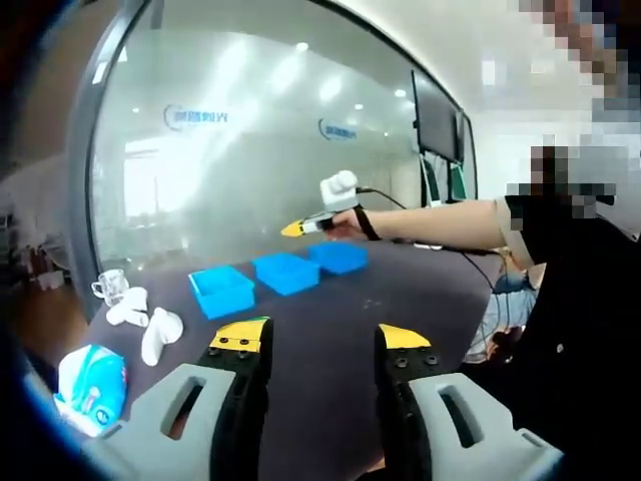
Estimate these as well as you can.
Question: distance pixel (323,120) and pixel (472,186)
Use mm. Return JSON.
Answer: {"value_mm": 2646}

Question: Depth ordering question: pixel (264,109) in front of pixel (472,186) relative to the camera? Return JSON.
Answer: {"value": true}

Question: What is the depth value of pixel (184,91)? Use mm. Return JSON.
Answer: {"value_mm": 481}

